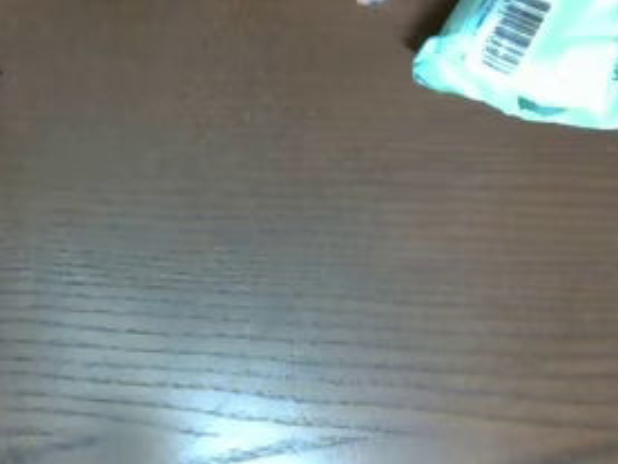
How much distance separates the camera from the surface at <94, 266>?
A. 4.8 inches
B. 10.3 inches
B
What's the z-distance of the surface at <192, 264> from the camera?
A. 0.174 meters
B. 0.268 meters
B
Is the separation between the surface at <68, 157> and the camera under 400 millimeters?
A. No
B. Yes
B
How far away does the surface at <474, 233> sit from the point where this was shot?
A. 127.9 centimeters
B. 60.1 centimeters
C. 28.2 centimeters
C
